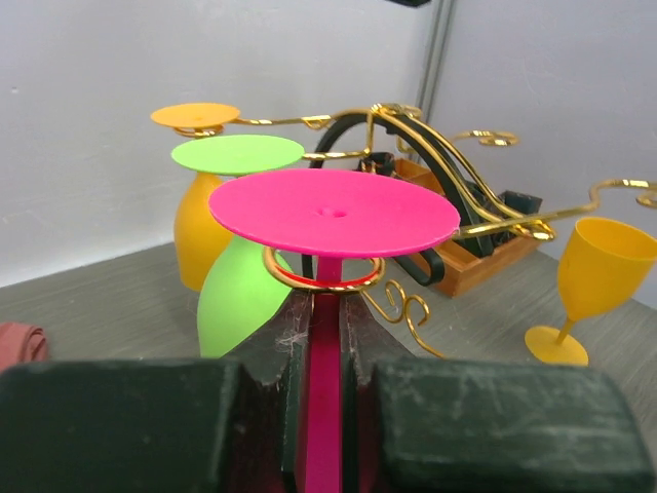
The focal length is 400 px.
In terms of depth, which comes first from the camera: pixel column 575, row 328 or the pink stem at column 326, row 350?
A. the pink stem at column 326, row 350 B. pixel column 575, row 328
A.
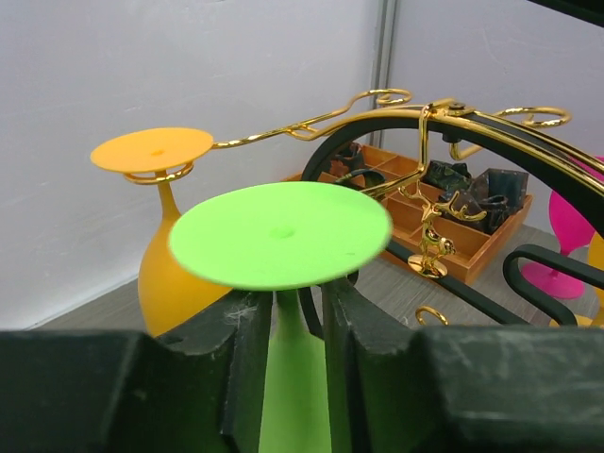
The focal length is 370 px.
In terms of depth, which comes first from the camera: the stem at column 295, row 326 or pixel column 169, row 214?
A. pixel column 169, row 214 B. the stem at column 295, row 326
B.
